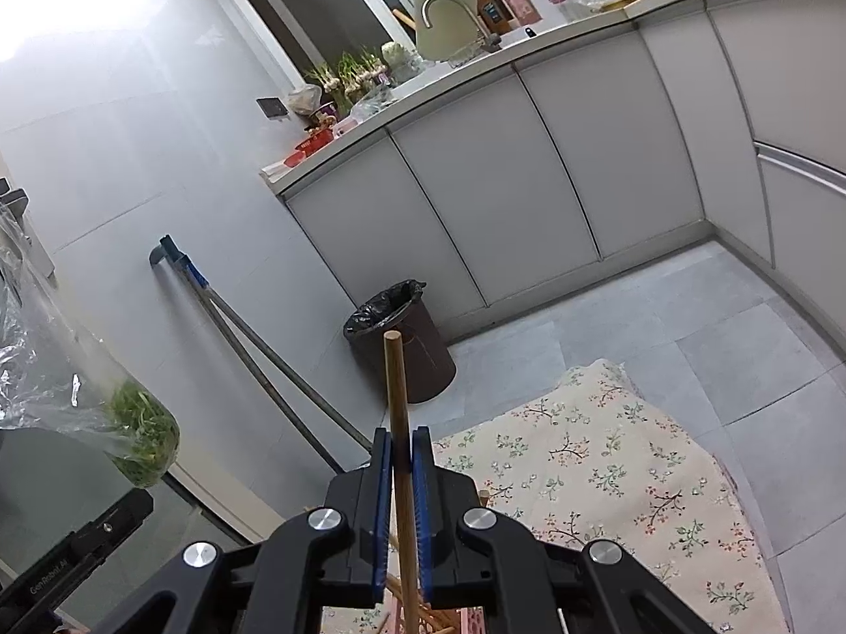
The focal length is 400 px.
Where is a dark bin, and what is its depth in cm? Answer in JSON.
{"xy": [401, 309], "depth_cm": 109.1}
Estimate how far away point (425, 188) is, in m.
1.103
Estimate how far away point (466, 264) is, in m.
1.220
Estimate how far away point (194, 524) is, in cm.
47.8
